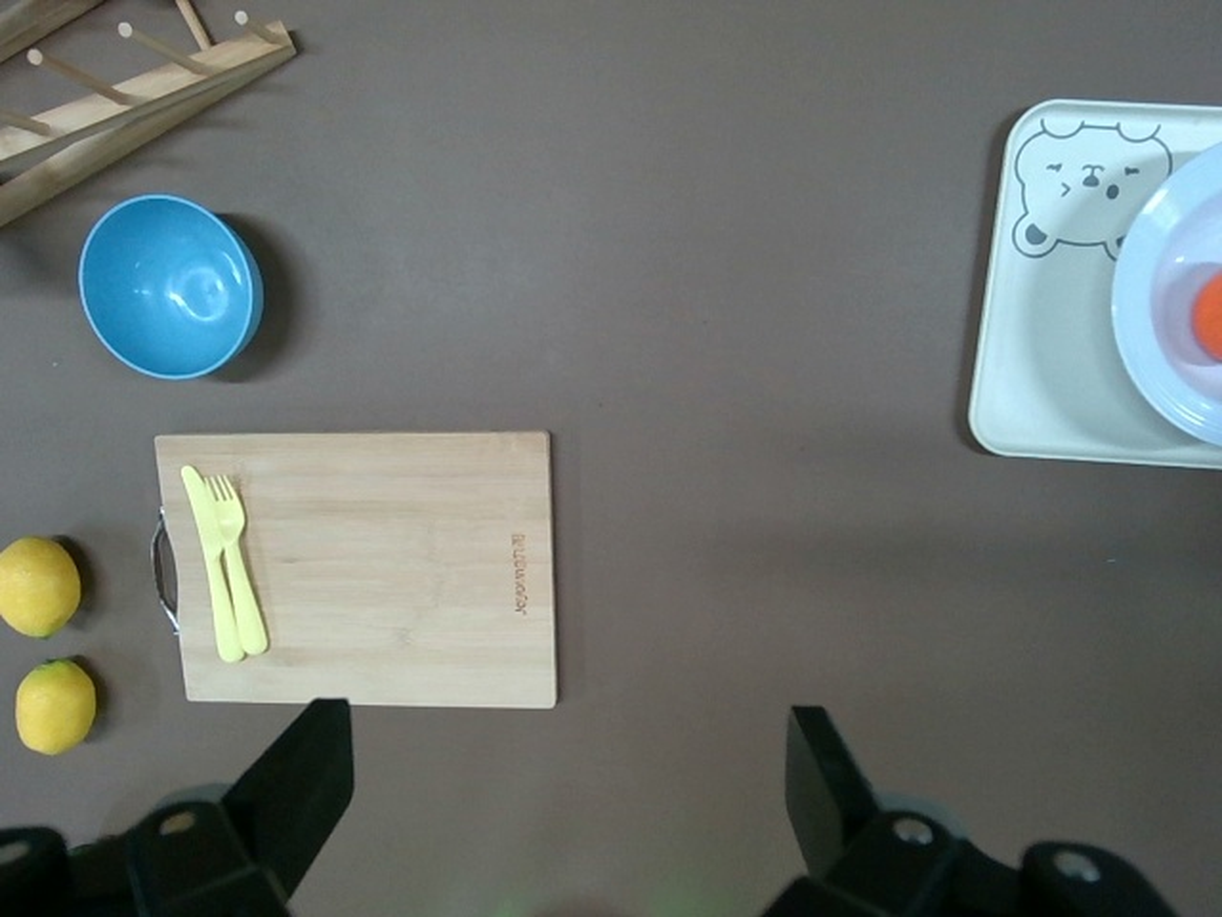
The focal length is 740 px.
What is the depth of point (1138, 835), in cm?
64.4
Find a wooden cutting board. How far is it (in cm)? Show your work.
Location: (396, 549)
Edge pixels: (177, 571), (553, 569)
Apparent size = √((553 − 177)² + (571 − 569)²) = 376 px
Physical size ≈ 32.4 cm
Depth = focal length × physical size / apparent size = 740 × 32.4 / 376 = 63.8 cm
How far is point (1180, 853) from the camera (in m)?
0.645
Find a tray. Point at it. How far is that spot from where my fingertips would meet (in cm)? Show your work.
Where the fingertips would meet: pixel (570, 746), depth ≈ 16.4 cm
Tray: pixel (1054, 392), depth ≈ 58.2 cm
Forward = object depth − fingertip depth = 58.2 − 16.4 = 41.8 cm
Right of the fingertips ≈ 35.7 cm
Down from the fingertips ≈ -12.1 cm
Straight-line distance = √(forward² + right² + down²) = √(41.8² + 35.7² + (-12.1)²) = 56.3 cm
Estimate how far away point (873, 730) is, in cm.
63.9
